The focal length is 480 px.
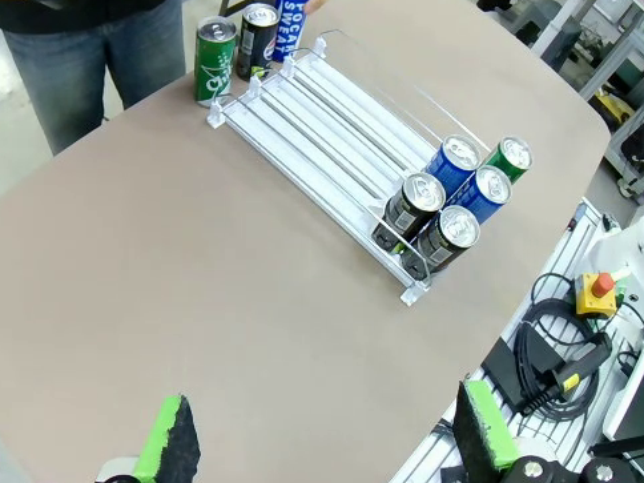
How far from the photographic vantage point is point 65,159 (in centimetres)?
57.9

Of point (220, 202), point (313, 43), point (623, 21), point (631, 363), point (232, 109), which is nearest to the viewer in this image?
point (220, 202)

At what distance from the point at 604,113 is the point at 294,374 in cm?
241.0

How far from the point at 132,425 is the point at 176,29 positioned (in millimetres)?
746

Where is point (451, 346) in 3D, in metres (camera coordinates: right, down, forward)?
(0.172, 0.136, 0.608)

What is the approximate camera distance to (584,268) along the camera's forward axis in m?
0.922

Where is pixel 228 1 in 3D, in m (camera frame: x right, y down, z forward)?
(-0.364, -0.975, 1.764)

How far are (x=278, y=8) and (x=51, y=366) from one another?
570mm

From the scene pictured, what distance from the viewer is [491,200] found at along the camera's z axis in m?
0.544

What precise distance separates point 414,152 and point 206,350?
0.424 meters

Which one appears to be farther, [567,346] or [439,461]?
[567,346]

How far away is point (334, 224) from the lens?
0.638 metres

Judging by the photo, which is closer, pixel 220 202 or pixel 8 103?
pixel 220 202

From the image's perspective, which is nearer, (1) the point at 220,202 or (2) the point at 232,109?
(1) the point at 220,202

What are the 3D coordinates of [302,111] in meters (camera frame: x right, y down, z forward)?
(-0.027, -0.195, 0.703)

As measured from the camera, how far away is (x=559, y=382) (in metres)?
0.740

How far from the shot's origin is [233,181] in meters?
0.626

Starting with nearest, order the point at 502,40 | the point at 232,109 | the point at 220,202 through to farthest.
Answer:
1. the point at 220,202
2. the point at 232,109
3. the point at 502,40

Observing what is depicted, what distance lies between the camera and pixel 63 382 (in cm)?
46.7

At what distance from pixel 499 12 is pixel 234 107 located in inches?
99.32

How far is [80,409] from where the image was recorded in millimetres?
460

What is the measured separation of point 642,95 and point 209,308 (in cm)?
268.1

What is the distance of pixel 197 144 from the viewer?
63.8cm
